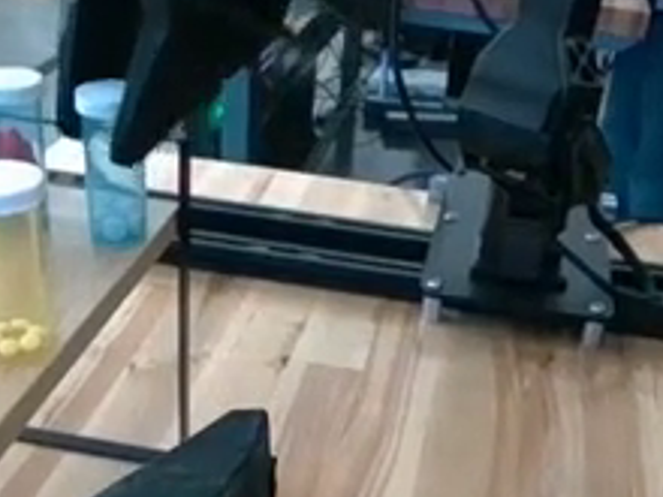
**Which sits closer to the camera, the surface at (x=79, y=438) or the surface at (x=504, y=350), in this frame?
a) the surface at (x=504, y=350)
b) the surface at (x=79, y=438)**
b

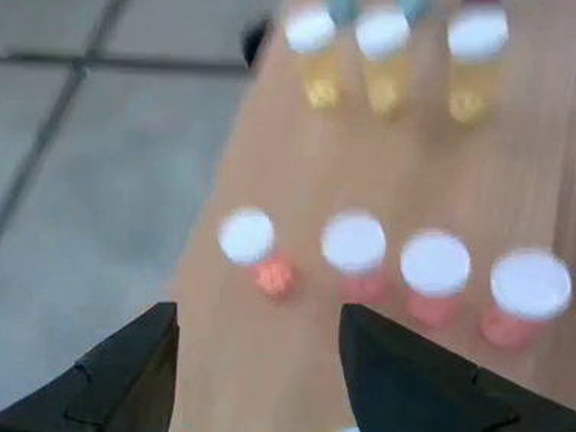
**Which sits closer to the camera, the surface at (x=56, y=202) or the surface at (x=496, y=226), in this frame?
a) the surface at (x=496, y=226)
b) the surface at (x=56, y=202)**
a

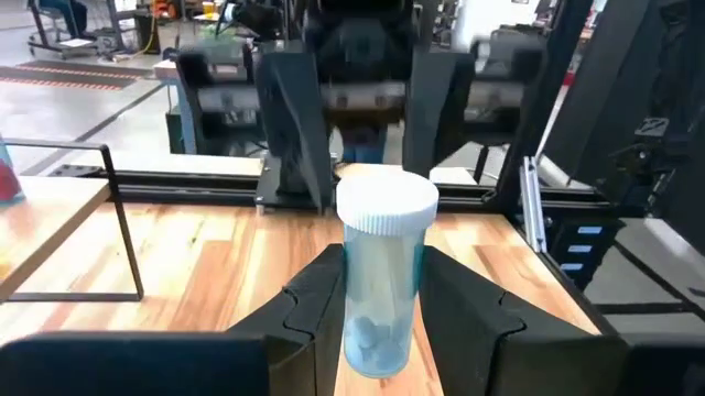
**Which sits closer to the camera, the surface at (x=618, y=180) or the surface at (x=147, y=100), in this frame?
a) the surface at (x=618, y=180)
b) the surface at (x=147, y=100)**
a

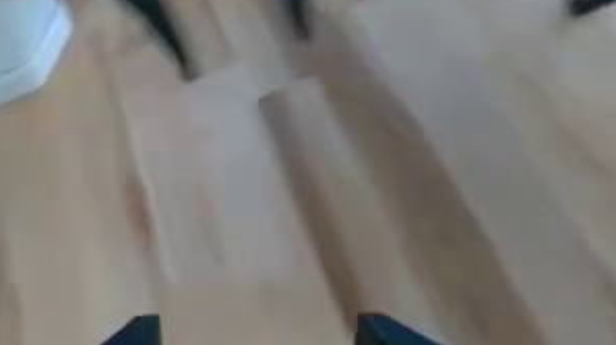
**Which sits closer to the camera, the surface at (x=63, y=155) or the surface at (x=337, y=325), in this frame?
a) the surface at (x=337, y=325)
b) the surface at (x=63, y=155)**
a

